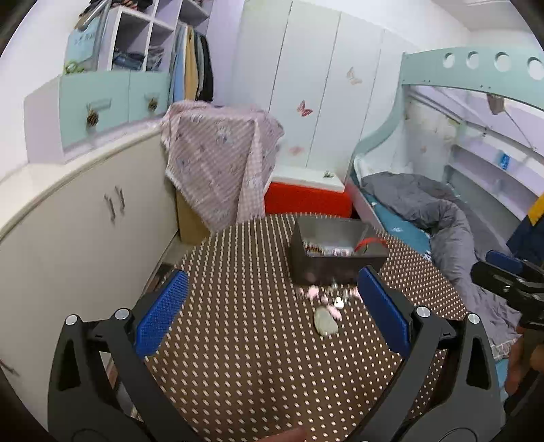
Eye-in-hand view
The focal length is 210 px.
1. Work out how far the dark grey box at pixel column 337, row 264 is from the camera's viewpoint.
Approx. 11.0 in.
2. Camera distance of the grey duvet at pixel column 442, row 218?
Approx. 35.8 in.
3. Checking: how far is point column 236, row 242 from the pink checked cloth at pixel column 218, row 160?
Approx. 28.6 in.
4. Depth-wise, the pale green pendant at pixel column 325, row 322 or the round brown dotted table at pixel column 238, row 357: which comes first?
The round brown dotted table.
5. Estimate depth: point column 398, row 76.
Approx. 50.6 in.
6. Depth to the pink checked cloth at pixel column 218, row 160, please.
Approx. 39.0 in.
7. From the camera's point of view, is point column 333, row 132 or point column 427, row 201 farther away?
Point column 333, row 132.
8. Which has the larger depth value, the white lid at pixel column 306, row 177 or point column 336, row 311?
The white lid at pixel column 306, row 177.
